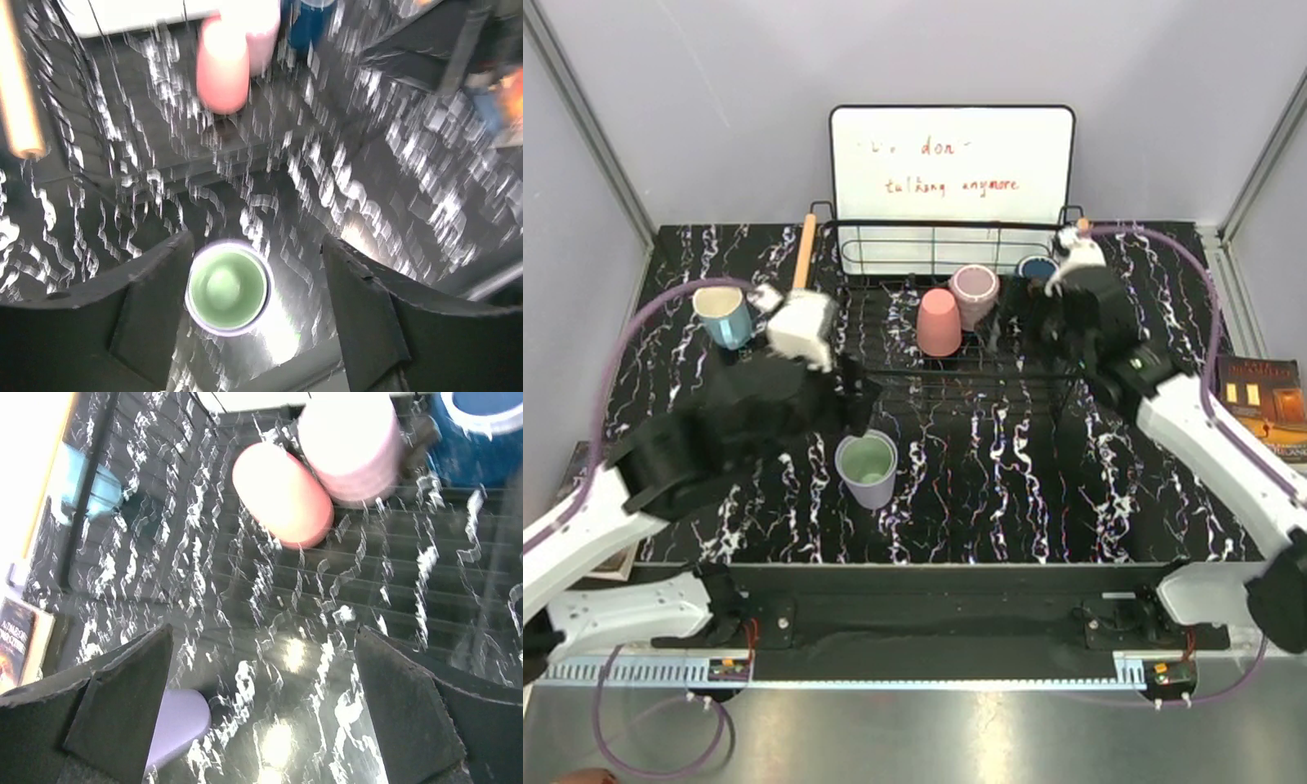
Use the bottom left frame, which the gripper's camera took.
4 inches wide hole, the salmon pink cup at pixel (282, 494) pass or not yep
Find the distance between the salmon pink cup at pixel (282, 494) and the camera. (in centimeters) 29.1 centimeters
